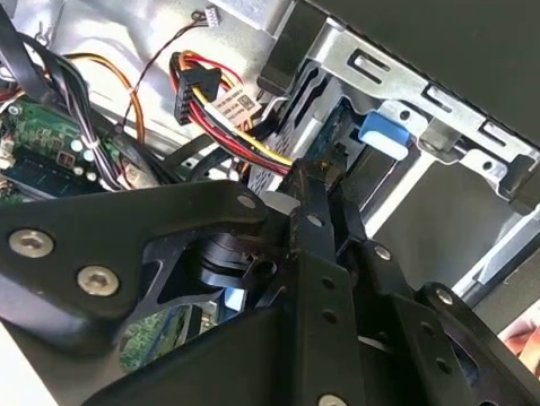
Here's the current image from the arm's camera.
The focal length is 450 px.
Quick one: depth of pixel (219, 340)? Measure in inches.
Pixel (219, 340) sits about 2.9 inches away.
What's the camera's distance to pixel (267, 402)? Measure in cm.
I'd say 6.7 centimeters.
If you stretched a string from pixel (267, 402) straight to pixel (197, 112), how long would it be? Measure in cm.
~12.3 centimeters
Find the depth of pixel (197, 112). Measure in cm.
That's 16.8 centimeters.
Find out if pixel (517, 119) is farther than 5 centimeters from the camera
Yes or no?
Yes
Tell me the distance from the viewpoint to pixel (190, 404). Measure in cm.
Somewhere near 6.2 centimeters.
